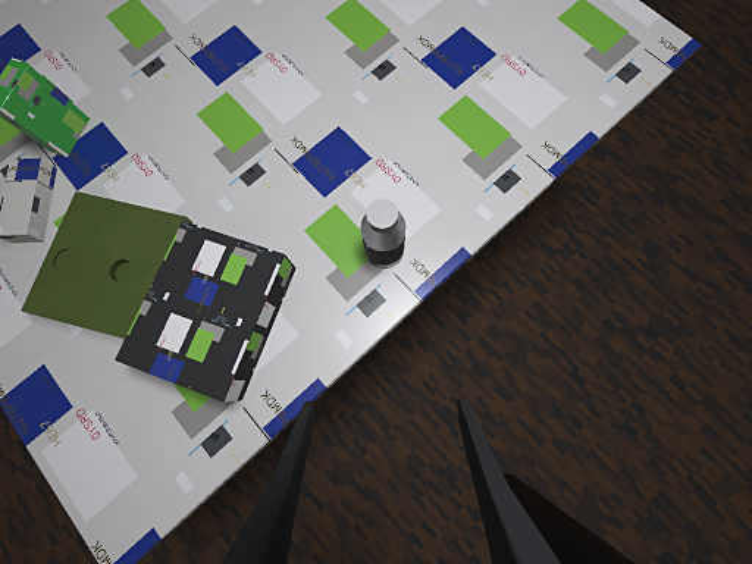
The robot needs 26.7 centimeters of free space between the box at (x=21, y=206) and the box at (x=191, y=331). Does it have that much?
no

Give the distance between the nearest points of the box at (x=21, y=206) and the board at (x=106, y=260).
approx. 2.6 centimeters

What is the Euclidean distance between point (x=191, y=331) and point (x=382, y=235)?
approx. 21.8 centimeters

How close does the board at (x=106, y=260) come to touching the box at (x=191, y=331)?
approx. 0.8 centimeters

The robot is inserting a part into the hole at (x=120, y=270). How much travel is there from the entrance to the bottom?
approx. 1.1 centimeters

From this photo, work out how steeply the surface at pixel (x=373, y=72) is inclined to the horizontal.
approx. 0 deg

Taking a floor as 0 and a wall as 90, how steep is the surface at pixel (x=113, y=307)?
approx. 0 deg

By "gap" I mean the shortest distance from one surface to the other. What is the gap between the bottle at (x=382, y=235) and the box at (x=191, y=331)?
approx. 8.4 centimeters

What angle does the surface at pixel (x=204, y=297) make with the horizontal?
approx. 0 deg

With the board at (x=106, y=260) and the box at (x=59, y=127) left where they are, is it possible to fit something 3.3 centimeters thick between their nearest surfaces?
yes

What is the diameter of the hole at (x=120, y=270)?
approx. 2.7 centimeters

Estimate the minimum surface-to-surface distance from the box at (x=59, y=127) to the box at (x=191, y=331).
approx. 22.5 centimeters

